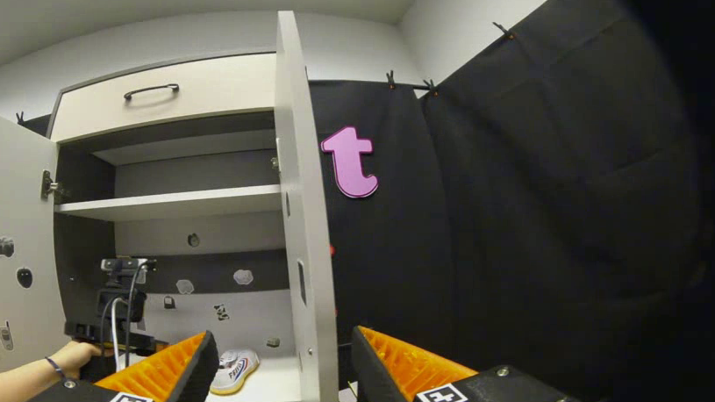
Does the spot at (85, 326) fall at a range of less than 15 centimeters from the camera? no
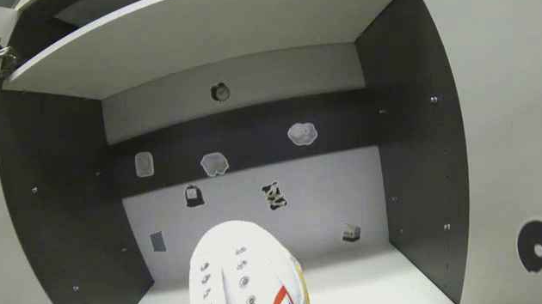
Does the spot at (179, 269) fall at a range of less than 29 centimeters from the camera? no
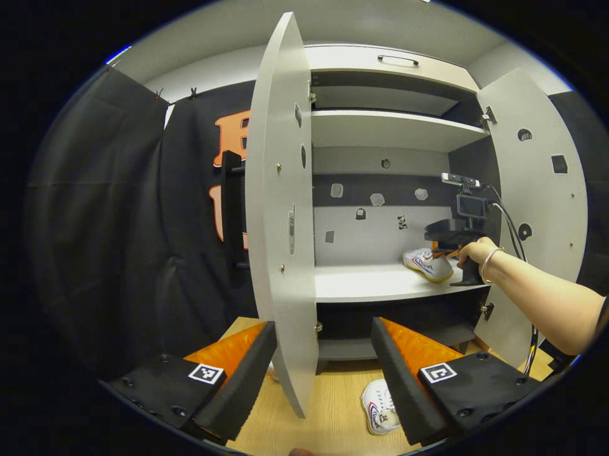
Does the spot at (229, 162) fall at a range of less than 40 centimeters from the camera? yes
